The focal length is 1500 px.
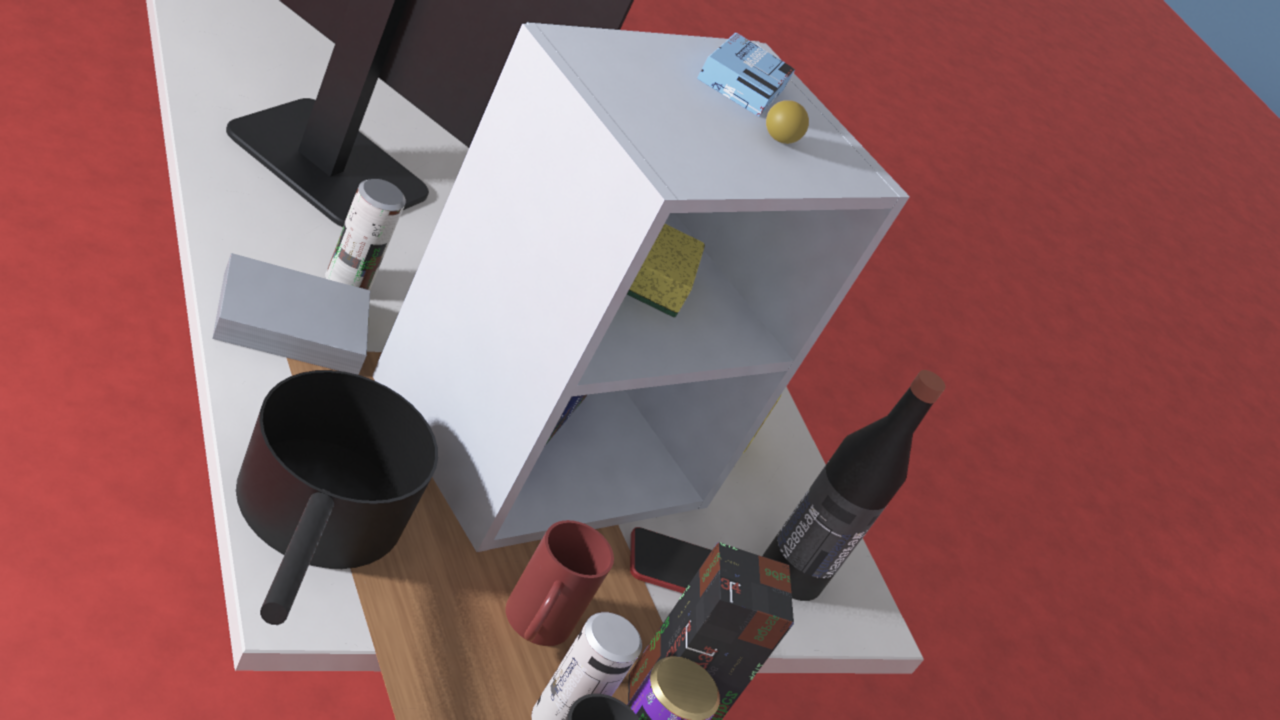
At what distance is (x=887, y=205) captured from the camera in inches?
55.73

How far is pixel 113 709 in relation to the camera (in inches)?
75.39

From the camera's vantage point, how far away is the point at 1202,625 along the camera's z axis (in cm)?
309.2

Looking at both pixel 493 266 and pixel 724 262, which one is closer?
pixel 493 266

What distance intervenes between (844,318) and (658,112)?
2.121m

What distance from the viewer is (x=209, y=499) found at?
2237mm

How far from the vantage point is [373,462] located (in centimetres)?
150.3

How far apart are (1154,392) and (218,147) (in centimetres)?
269.8

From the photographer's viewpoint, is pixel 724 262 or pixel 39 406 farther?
pixel 39 406

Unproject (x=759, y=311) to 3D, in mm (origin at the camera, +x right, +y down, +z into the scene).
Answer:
(125, -51, 1571)

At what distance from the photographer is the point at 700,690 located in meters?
1.295

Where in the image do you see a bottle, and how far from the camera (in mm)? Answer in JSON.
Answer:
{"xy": [851, 492], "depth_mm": 1534}

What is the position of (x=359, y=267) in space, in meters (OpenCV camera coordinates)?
(-0.311, -0.102, 1.661)

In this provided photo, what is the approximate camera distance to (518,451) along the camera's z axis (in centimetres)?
141.1

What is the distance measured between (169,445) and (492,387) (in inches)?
40.49

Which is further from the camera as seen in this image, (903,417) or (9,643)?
(9,643)

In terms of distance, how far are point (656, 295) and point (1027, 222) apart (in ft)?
9.682

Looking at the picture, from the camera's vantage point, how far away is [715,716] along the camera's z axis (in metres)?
1.371

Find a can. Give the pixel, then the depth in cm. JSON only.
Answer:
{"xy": [591, 665], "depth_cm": 127.6}
